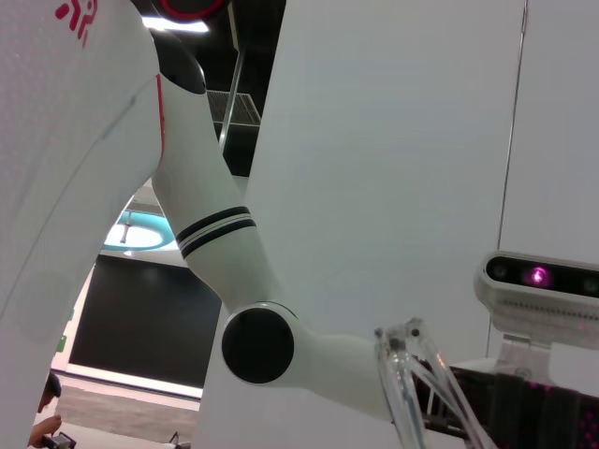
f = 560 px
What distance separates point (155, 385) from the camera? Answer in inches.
179.3 in.
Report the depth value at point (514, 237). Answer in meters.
0.817 m.
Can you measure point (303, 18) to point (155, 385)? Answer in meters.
4.101 m.
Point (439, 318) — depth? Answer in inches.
31.6 in.
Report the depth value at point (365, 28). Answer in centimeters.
95.2 cm.
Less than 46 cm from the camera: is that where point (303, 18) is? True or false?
False.
